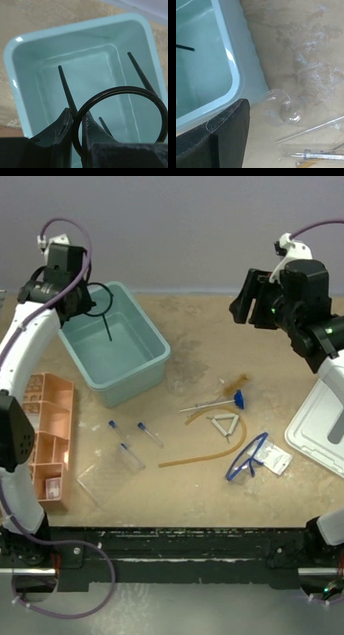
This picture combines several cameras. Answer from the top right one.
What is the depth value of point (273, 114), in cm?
It's about 49 cm away.

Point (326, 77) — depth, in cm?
Estimated at 46 cm.

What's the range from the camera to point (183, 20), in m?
Around 0.62 m.

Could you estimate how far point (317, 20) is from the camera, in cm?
Somewhere near 48 cm.

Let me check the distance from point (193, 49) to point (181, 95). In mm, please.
roughly 109 mm

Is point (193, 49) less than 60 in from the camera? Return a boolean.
True

